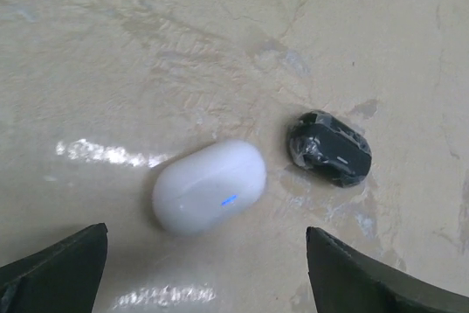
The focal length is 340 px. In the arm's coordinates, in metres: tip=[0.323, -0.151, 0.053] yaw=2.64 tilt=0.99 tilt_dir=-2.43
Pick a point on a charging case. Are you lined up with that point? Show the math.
Charging case: at (210, 184)
Going straight down, the gripper lands at: (185, 228)
Error right in the image ≈ 0.011 m
Error up in the image ≈ 0.022 m
Image right, in the arm's axes = (cos(yaw), sin(yaw)) = (cos(2.64), sin(2.64)) = (-0.877, 0.481)
Image up, in the arm's axes = (-sin(yaw), cos(yaw)) = (-0.481, -0.877)
Move = error right · image right + error up · image up = 0.011 · (-0.877, 0.481) + 0.022 · (-0.481, -0.877) = (-0.020, -0.014) m
Goal = tip + move = (0.323, -0.151) + (-0.020, -0.014) = (0.303, -0.165) m
Length of the move = √((-0.020)² + (-0.014)²) = 0.024 m
Lined up (within 0.02 m)? 0.024 ≥ 0.02, so no
